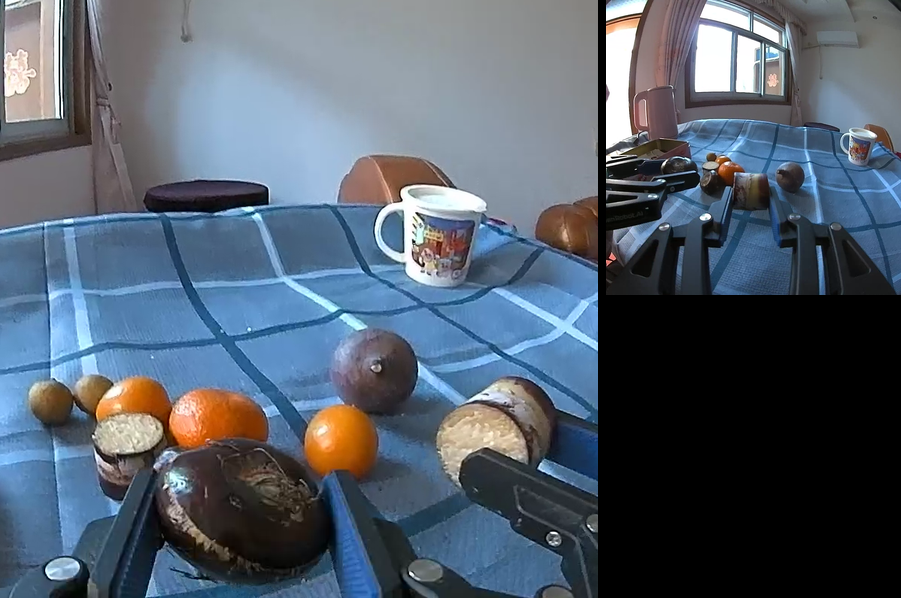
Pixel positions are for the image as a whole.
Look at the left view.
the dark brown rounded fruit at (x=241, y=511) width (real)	1.5 inches
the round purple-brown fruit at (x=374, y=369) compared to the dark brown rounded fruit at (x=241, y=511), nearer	The dark brown rounded fruit
